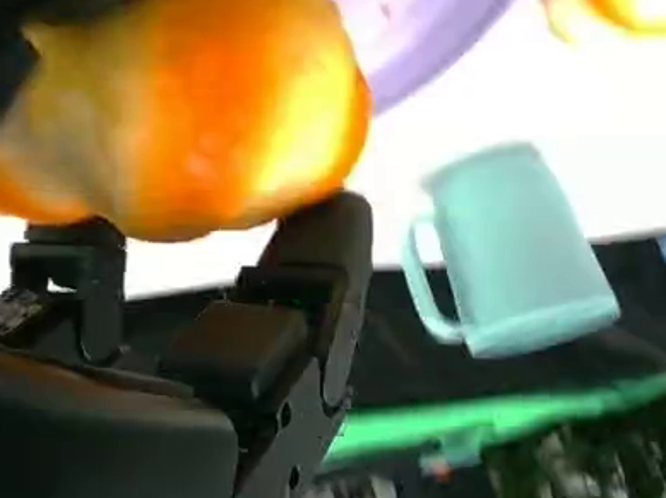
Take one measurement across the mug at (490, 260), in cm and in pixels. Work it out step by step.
True span: about 9.4 cm
Opposite edges: (411, 296), (579, 222)
Span in the image = sqrt((579 - 411)^2 + (296 - 222)^2) = 184 px
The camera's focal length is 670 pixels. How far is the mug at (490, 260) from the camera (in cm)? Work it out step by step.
Depth = focal length * true span / span in the image = 670 * 9.4 / 184 = 34.2 cm
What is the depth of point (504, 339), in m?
0.36
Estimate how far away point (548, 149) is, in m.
0.37
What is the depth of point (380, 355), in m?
0.83
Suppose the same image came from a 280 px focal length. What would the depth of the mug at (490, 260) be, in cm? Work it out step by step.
Depth = focal length * true span / span in the image = 280 * 9.4 / 184 = 14.3 cm
